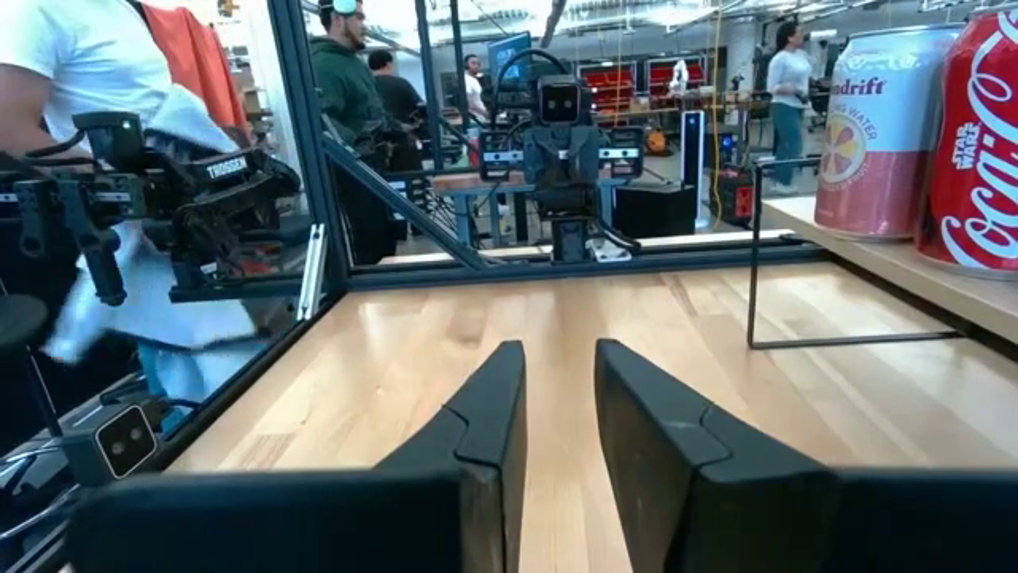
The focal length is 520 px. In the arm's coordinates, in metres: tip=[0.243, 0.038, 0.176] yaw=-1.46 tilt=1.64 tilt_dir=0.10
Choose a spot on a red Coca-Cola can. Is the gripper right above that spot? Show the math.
Red Coca-Cola can: pixel (966, 237)
Going straight down, the gripper lands: below the picture
Offset right in the picture ≈ 0.211 m
Offset up in the picture ≈ 0.147 m
Picture right, in the arm's axes = (cos(yaw), sin(yaw)) = (cos(-1.46), sin(-1.46)) = (0.111, -0.994)
Picture up, in the arm's axes = (-sin(yaw), cos(yaw)) = (0.994, 0.111)
Move = offset right × picture right + offset up × picture up = 0.211 × (0.111, -0.994) + 0.147 × (0.994, 0.111) = (0.170, -0.193) m
Target = tip + move = (0.243, 0.038) + (0.170, -0.193) = (0.413, -0.155) m
Distance to move = √(0.170² + (-0.193)²) = 0.257 m
Lined up (within 0.02 m)? 0.257 ≥ 0.02, so no
